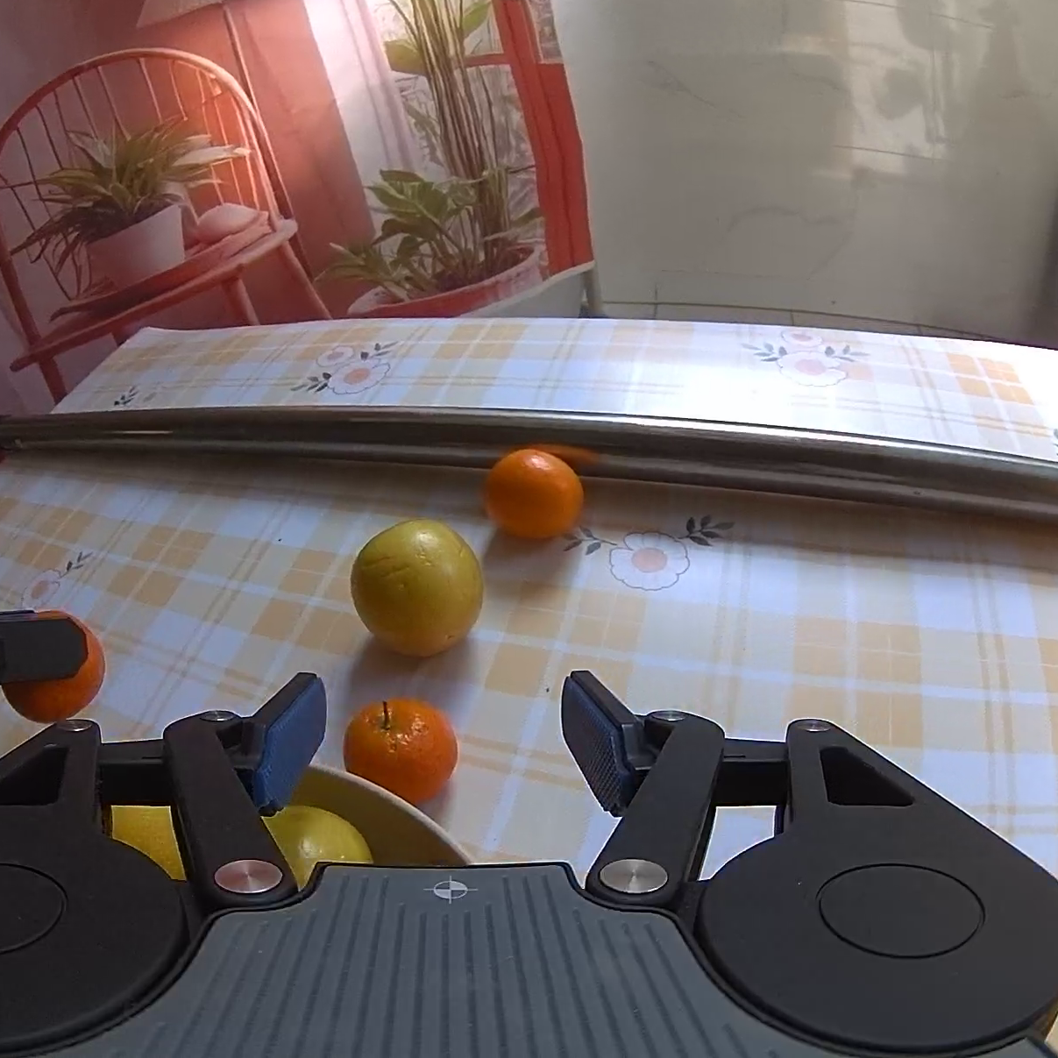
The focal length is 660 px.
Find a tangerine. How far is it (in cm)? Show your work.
Position in the image: (533, 493)
Opposite edges: (484, 493), (583, 493)
Apparent span = 583 - 484 = 99 px
Physical span: about 3.9 cm
Depth = focal length * physical span / apparent span = 660 * 3.9 / 99 = 26.0 cm
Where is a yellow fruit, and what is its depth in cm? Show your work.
Position in the image: (416, 581)
Opposite edges: (377, 535), (459, 640)
Apparent span = sqrt((459 - 377)^2 + (640 - 535)^2) = 133 px
Physical span: about 4.5 cm
Depth = focal length * physical span / apparent span = 660 * 4.5 / 133 = 22.3 cm
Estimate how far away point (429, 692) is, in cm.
22.8
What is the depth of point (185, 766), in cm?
7.9
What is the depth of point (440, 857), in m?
0.159
